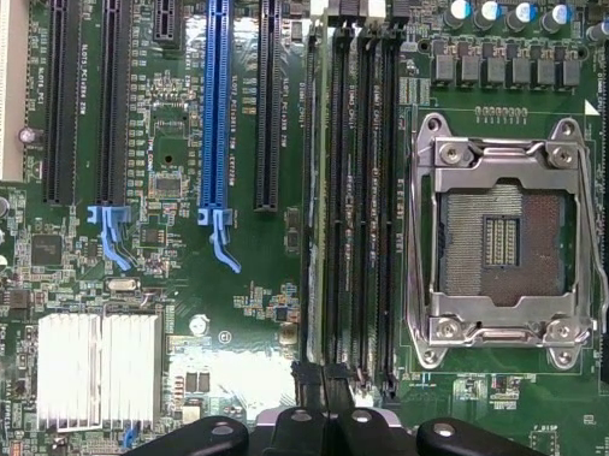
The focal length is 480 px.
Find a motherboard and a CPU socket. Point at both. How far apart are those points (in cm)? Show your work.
Motherboard: pixel (234, 146), depth ≈ 19.3 cm
CPU socket: pixel (501, 208), depth ≈ 19.3 cm
Offset in the image plane ≈ 11.2 cm
Depth offset = 19.3 - 19.3 = 0.0 cm
Straight-line distance = √(offset in the image plane² + depth offset²) = √(11.2² + 0.0²) = 11.2 cm
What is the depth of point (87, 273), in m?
0.190
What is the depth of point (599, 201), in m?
0.198
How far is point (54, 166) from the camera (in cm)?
18.6
